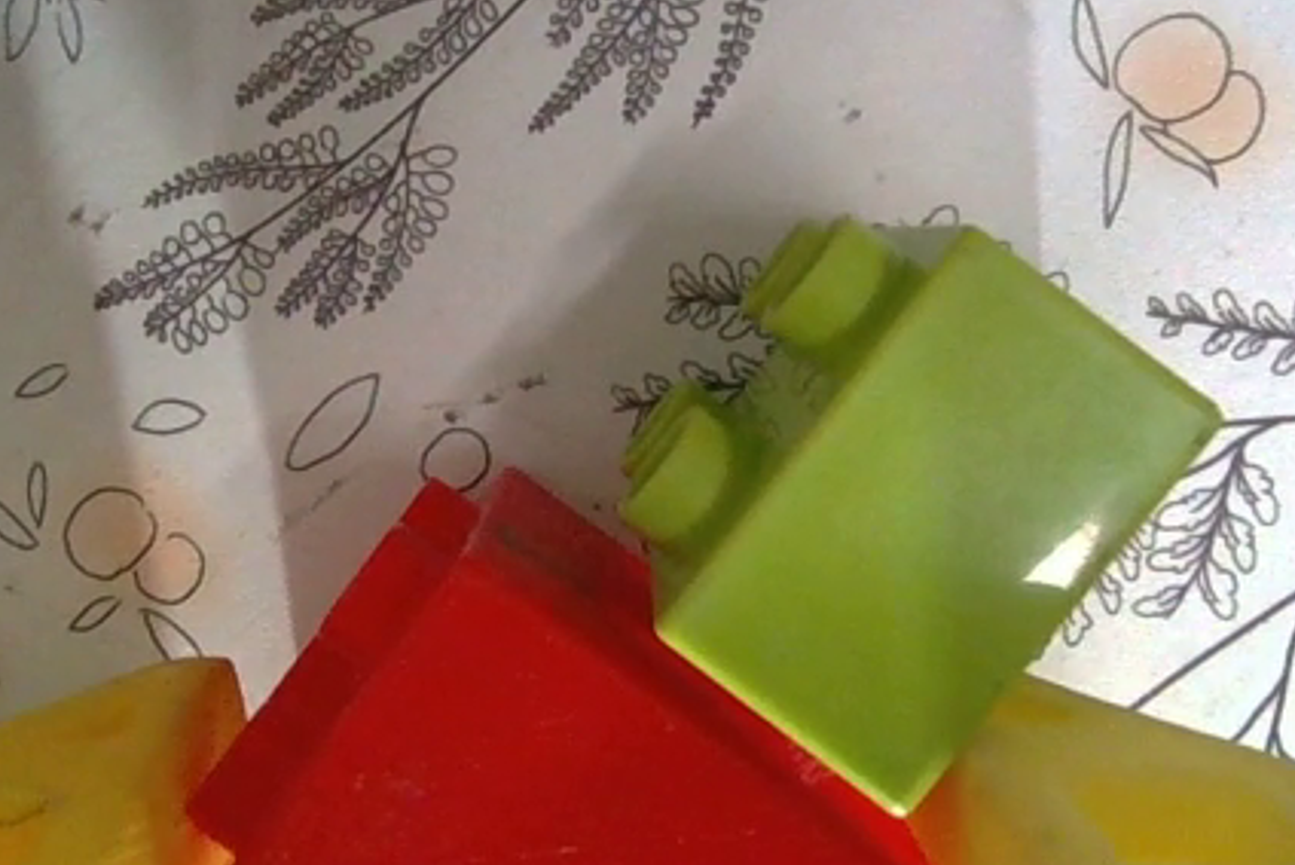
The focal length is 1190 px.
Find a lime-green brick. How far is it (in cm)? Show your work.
Pixel: (926, 499)
Edge pixels: (731, 690), (1043, 279)
Size in the image = √((1043 - 731)² + (690 - 279)²) = 516 px
True size ≈ 3.1 cm
Depth = focal length × true size / size in the image = 1190 × 3.1 / 516 = 7.1 cm
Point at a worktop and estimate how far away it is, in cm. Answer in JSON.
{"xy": [319, 99], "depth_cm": 10.4}
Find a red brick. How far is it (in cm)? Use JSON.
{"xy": [529, 774], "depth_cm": 7.2}
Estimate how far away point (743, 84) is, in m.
0.101
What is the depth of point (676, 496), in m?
0.076
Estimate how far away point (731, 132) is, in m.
0.101
